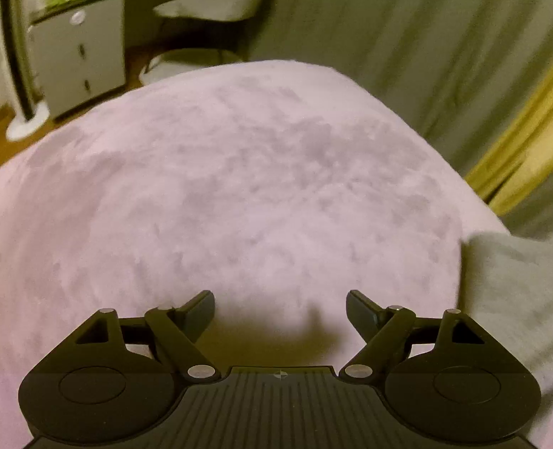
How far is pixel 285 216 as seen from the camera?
0.285 meters

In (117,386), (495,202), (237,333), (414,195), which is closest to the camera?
(117,386)

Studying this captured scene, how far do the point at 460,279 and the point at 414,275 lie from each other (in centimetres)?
8.8

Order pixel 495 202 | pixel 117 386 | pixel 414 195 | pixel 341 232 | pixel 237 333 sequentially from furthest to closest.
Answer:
pixel 495 202 > pixel 414 195 > pixel 341 232 > pixel 237 333 > pixel 117 386

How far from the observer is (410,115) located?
96.8 centimetres

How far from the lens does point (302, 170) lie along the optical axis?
0.320m

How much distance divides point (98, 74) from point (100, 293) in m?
1.369

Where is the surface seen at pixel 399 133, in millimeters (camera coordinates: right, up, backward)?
(230, 173, -448)

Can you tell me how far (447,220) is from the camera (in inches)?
13.97

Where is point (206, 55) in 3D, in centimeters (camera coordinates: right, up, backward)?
(-41.2, 99.3, -130.6)

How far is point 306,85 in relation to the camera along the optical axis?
0.455 m

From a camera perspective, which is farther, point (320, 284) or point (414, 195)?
point (414, 195)

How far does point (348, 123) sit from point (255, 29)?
1.208 m

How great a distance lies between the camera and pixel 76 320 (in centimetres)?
17.9

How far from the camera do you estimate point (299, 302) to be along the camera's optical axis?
24.0cm

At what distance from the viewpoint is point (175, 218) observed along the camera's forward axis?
0.845ft

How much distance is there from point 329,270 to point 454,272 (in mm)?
188

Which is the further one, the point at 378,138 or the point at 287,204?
the point at 378,138

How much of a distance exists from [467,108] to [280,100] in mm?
866

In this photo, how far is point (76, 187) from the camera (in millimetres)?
239

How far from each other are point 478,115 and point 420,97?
0.846ft

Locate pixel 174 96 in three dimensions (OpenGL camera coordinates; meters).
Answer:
(-0.155, 0.194, -0.352)

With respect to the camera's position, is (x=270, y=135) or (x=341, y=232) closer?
(x=341, y=232)
